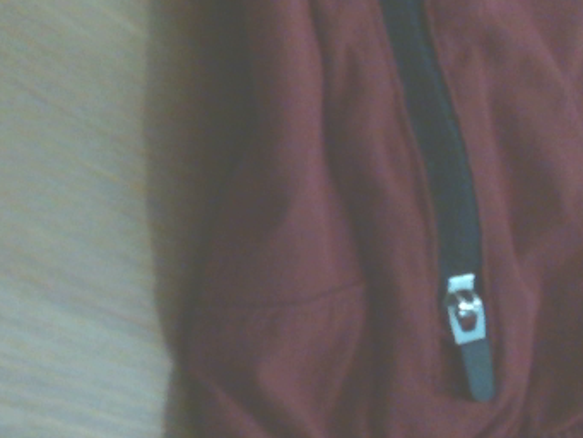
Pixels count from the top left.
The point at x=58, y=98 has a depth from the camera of 0.145 metres.
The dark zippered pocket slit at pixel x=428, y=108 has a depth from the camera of 0.175 metres.
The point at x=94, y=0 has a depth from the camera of 0.150 metres.
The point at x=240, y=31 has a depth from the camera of 0.171 metres.
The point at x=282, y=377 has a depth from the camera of 0.159 metres.
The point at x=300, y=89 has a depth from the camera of 0.161 metres.
